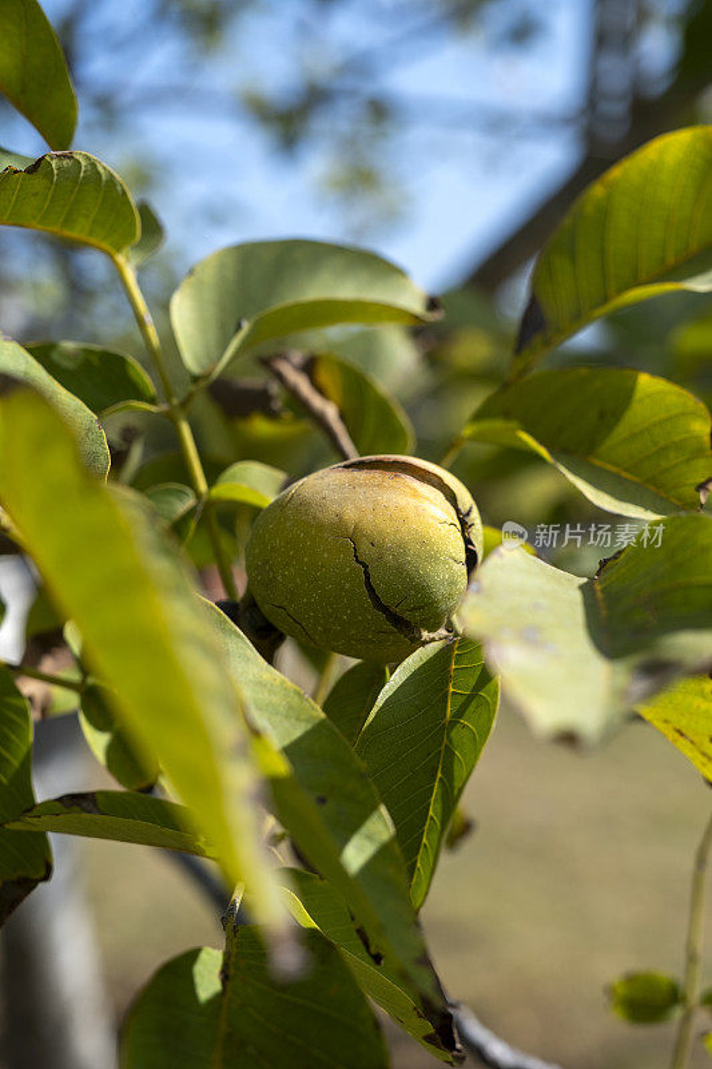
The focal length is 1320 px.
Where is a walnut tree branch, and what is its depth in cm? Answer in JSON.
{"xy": [311, 398], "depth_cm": 32.3}
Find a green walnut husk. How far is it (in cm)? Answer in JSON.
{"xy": [365, 557], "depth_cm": 23.0}
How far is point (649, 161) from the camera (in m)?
0.282
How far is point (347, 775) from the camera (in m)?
0.183
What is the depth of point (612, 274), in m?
0.291
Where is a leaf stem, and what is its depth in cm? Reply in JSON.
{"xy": [178, 418], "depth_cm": 27.9}
